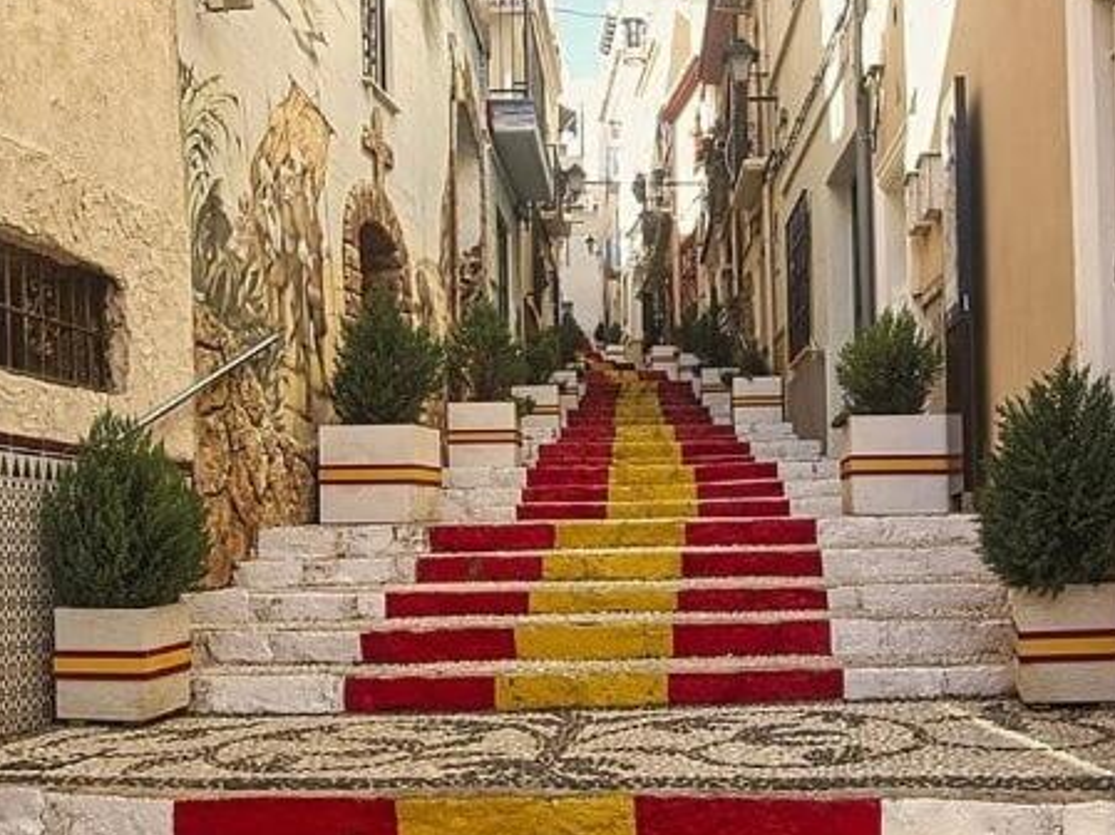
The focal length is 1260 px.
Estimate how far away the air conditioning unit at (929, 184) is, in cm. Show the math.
Opposite edges: (925, 152), (925, 225)
Real size ~ 39.9 cm
Size in pixels = 225 - 152 = 73 px
Depth = focal length * real size / size in pixels = 1260 * 39.9 / 73 = 688.7 cm
